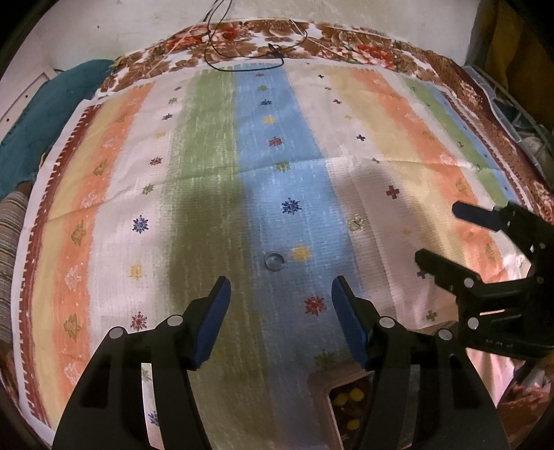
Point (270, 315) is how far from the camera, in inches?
About 7.5 in
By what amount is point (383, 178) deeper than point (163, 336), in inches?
About 8.1 in
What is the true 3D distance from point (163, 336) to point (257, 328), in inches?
About 5.2 in
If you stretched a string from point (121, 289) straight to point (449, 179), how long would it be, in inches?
About 20.8 in
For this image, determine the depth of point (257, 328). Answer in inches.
About 7.2 in
